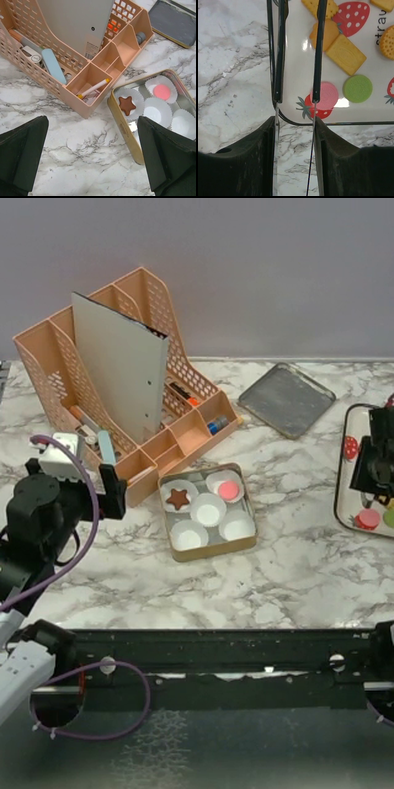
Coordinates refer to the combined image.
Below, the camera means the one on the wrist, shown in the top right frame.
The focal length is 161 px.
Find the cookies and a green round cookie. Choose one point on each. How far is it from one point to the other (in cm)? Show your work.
Cookies: at (345, 49), depth ≈ 22.5 cm
Green round cookie: at (357, 88), depth ≈ 24.7 cm
Gap in the image plane ≈ 5.9 cm
Depth gap = 24.7 - 22.5 = 2.2 cm
Total distance = sqrt(gap in the image plane^2 + depth gap^2) = sqrt(5.9^2 + 2.2^2) = 6.3 cm
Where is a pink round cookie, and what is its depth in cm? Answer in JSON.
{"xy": [326, 93], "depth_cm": 25.0}
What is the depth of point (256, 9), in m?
0.23
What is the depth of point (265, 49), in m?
0.24
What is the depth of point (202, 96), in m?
0.26
